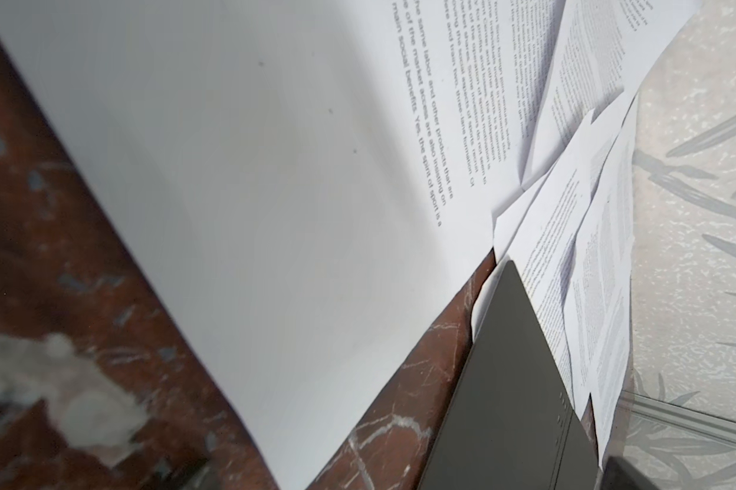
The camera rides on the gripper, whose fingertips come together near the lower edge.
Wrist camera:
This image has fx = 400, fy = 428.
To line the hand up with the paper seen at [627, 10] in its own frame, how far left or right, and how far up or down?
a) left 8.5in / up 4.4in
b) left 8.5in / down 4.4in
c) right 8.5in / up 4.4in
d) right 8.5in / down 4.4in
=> c) right 8.5in / up 4.4in
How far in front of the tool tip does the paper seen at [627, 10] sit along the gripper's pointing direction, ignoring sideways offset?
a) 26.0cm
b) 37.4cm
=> b) 37.4cm
